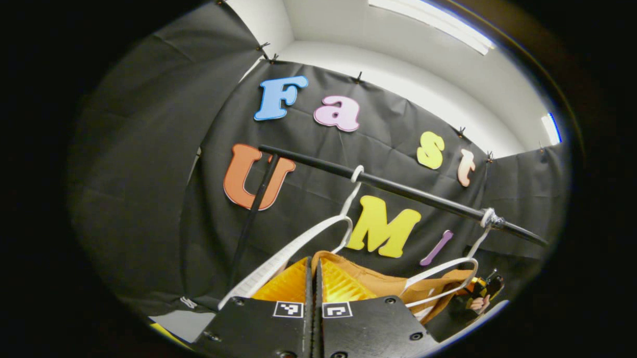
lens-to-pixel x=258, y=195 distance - 12 inches.
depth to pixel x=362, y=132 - 29 inches.
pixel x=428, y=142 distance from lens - 28 inches.
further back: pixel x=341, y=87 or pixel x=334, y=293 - Pixel x=341, y=87.
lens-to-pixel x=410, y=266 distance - 27 inches.
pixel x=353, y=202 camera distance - 26 inches.
